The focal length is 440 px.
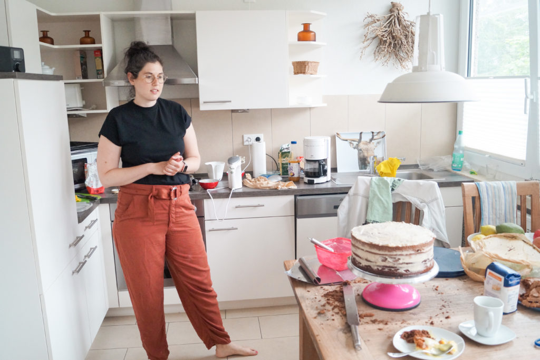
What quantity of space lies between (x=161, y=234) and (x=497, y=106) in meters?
2.26

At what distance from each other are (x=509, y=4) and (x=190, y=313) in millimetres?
2598

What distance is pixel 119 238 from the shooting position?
211 cm

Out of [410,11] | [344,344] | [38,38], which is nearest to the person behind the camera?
[344,344]

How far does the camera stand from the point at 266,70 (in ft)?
9.43

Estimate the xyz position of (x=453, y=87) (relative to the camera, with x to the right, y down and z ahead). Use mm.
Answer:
(565, -285, 1360)

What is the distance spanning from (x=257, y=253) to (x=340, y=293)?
4.64 feet

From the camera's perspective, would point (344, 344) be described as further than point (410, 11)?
No

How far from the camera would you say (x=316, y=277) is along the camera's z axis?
4.96 ft

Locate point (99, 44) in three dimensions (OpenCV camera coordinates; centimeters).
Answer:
(-110, -87, 285)

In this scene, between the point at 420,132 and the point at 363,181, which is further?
the point at 420,132

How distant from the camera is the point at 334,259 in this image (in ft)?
5.29

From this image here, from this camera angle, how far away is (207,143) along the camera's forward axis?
126 inches

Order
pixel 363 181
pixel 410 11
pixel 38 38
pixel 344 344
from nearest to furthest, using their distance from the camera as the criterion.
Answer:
pixel 344 344
pixel 363 181
pixel 38 38
pixel 410 11

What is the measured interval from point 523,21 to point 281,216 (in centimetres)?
181

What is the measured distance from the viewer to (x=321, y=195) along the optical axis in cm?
280

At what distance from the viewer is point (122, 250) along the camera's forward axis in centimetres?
212

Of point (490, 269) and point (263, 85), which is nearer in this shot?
point (490, 269)

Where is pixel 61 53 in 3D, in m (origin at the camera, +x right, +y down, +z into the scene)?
(-1.41, -0.85, 2.99)

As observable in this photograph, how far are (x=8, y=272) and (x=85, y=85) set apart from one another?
66.6 inches

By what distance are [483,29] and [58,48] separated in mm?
2817

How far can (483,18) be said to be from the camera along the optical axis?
118 inches

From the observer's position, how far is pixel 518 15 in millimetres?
2586
